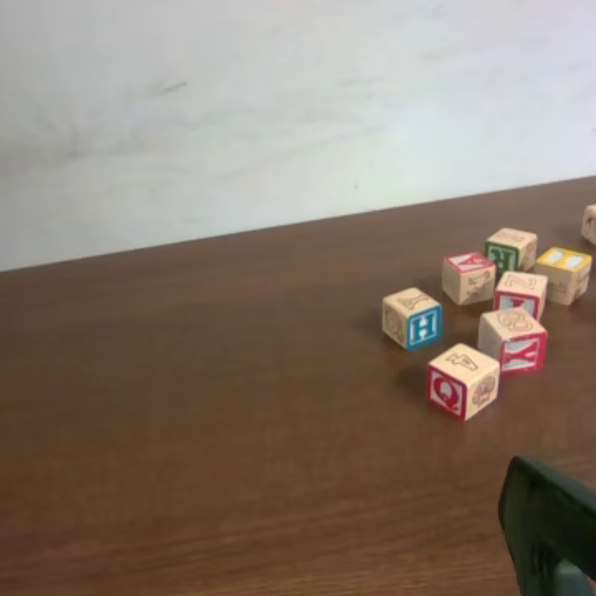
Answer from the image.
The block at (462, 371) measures 0.046 m across.
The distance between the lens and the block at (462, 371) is 0.322 m.
